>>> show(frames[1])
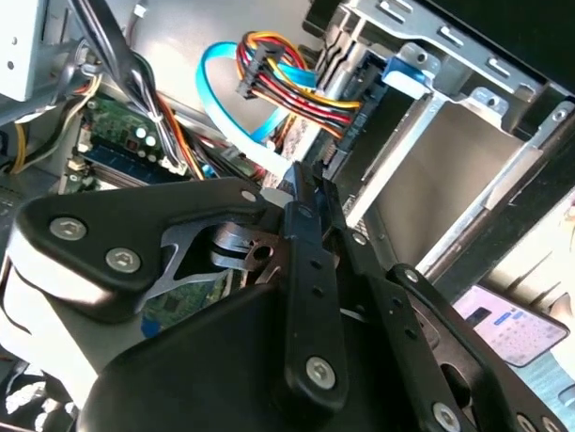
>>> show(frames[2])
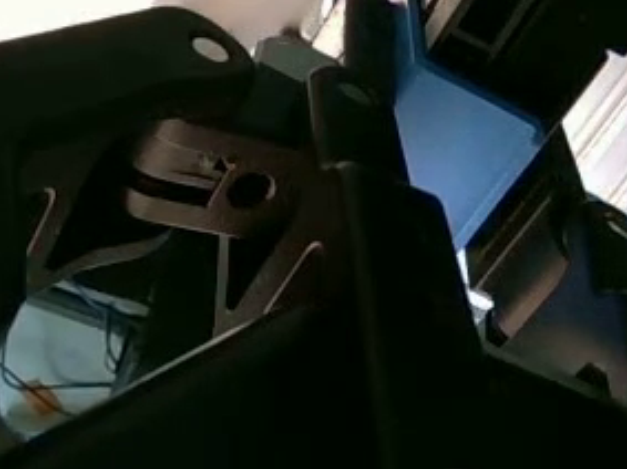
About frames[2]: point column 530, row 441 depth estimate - 8 centimetres
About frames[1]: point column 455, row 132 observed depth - 24 centimetres
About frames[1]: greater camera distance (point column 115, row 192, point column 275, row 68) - point column 275, row 68
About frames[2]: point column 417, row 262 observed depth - 9 centimetres
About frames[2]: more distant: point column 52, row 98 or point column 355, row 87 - point column 355, row 87
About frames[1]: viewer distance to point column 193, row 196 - 10 centimetres
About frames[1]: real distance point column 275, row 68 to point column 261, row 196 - 6 centimetres
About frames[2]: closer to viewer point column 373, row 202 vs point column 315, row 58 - point column 373, row 202
